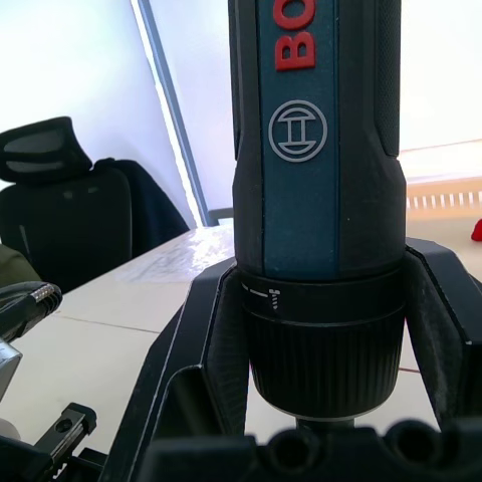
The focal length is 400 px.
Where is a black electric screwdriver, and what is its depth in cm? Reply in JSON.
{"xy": [319, 190], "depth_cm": 7.5}
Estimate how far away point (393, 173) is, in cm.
7.7
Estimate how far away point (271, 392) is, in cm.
8.9
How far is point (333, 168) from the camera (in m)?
0.074
